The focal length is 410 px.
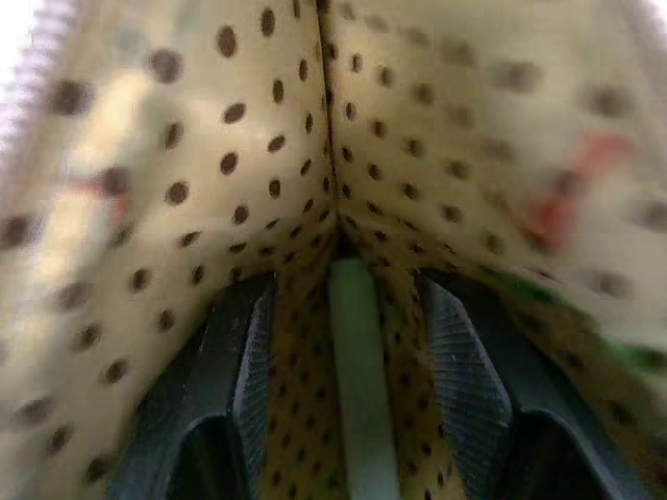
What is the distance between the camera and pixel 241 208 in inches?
3.19

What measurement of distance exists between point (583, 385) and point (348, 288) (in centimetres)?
8.0

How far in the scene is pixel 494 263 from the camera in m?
0.08

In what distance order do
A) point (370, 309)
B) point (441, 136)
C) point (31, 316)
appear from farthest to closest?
1. point (370, 309)
2. point (441, 136)
3. point (31, 316)

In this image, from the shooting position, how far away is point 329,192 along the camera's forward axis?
0.12 metres

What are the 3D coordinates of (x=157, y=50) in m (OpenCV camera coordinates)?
(-0.024, -0.028, 0.057)

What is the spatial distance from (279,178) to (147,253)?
0.03m

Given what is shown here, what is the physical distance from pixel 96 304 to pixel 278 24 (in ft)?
0.19

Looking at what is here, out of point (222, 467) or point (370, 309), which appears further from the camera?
point (370, 309)

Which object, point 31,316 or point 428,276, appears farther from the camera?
point 428,276

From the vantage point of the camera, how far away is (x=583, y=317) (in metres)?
0.07

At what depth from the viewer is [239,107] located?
7.1 cm

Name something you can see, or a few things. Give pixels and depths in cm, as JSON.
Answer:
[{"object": "light green marker", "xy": [360, 396], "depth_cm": 12.9}]

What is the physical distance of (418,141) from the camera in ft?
0.27

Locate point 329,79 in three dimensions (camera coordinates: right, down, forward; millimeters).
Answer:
(0, -40, 95)

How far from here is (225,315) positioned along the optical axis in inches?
2.96

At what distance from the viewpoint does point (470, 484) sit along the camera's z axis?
7.1 cm
